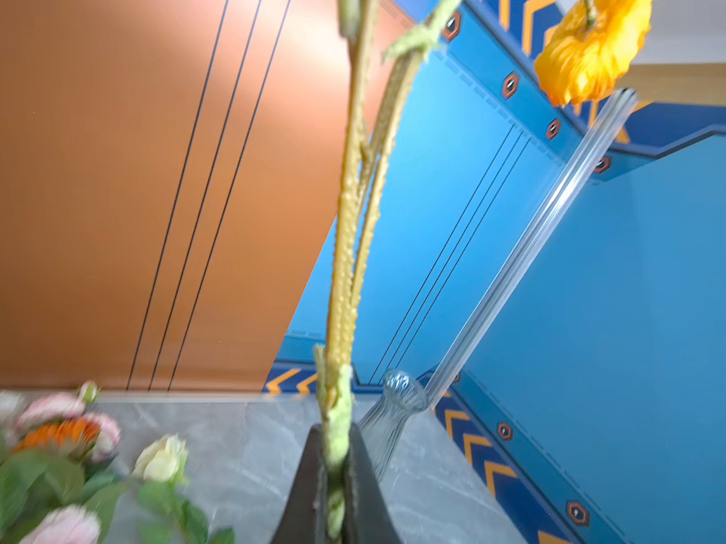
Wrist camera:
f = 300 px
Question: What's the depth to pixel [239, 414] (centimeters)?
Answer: About 62.3 cm from the camera.

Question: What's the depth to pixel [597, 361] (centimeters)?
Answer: About 76.1 cm from the camera.

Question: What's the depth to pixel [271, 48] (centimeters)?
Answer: About 42.3 cm from the camera.

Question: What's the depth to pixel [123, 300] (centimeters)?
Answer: About 48.3 cm from the camera.

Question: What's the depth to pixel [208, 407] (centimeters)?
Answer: About 60.0 cm from the camera.

